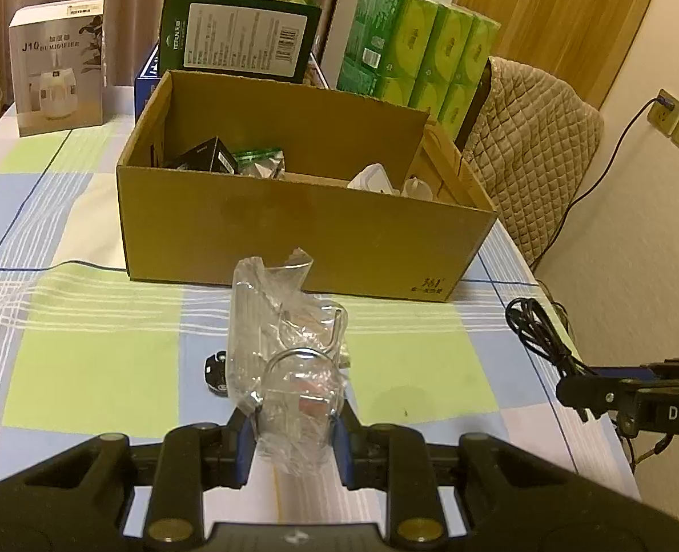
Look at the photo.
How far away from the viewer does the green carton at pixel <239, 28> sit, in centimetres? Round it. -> 47 cm
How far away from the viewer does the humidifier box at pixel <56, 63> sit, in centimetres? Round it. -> 43 cm
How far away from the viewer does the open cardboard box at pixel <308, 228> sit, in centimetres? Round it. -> 36 cm
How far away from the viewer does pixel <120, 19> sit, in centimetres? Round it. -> 117 cm
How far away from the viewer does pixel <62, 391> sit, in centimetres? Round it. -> 27 cm
